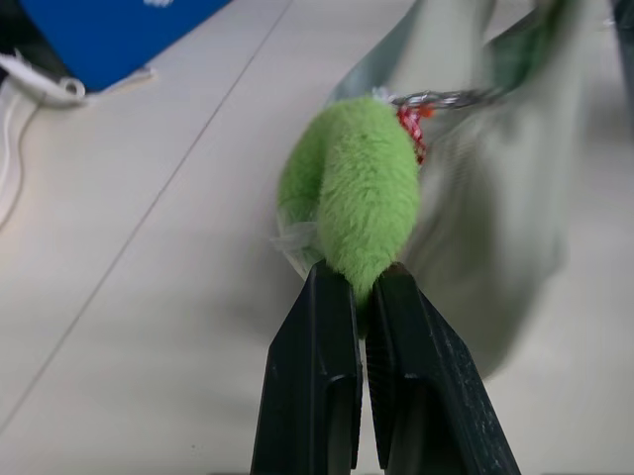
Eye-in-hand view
Find the difference in distance from the camera, the spot at (29, 437) versus the spot at (424, 303).
A) 7.7 centimeters
B) 16.0 centimeters
Answer: B) 16.0 centimeters
The spot at (357, 423) — depth?
A) 6.6 centimeters
B) 14.0 centimeters
Answer: A) 6.6 centimeters
Need the closer of the spot at (42, 54) and the fuzzy green plush at pixel (357, 198) to the camera.
A) the spot at (42, 54)
B) the fuzzy green plush at pixel (357, 198)
Answer: B) the fuzzy green plush at pixel (357, 198)
What distance separates the spot at (409, 390) from the camera?
A) 6.1 centimeters
B) 11.9 centimeters
Answer: A) 6.1 centimeters
